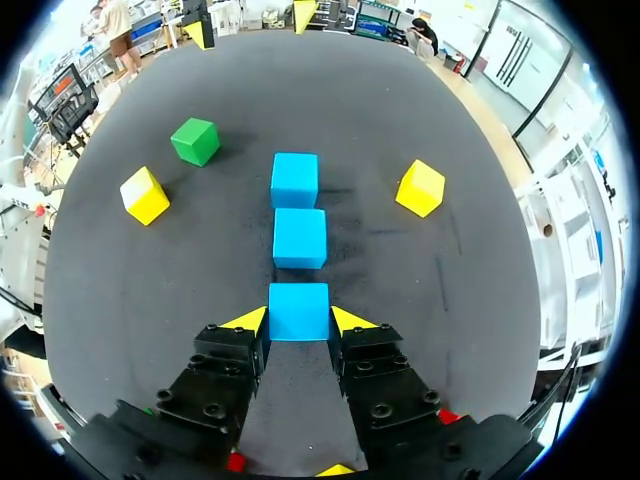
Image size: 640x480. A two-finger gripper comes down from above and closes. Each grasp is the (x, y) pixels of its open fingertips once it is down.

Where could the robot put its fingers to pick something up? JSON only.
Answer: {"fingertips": [[260, 244], [338, 246]]}

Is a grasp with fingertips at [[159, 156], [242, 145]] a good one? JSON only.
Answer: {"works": true}

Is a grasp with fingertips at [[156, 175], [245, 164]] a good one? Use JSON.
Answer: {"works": false, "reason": "slips"}

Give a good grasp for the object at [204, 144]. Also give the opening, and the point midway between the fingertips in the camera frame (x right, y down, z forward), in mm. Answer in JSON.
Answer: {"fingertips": [[166, 158], [233, 135]], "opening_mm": 70, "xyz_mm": [-101, -81, 167]}

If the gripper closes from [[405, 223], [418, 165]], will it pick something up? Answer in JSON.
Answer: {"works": true}

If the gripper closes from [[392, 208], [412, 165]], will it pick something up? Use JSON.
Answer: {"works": true}

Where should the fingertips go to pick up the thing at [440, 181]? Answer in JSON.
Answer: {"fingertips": [[390, 178], [439, 208]]}

